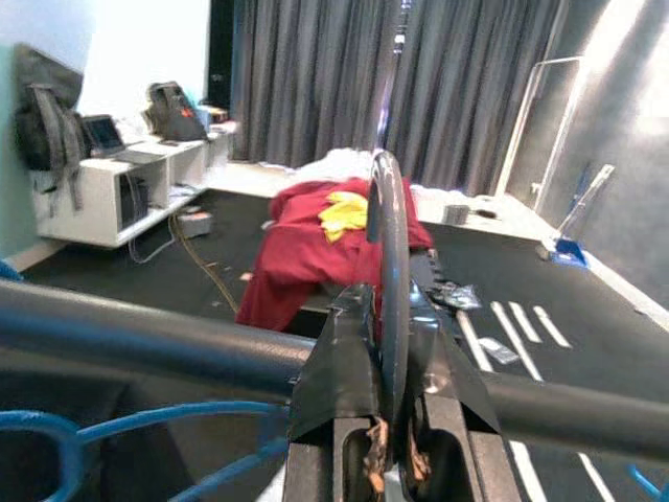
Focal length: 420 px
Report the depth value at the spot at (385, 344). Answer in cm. 7.3 centimeters
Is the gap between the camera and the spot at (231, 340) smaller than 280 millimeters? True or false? True
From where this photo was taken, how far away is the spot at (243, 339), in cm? 12.9 centimeters
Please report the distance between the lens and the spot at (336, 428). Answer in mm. 62 millimeters
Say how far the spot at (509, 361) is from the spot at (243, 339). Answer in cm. 150.5 centimeters
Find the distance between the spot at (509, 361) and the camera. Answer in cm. 144.6 centimeters
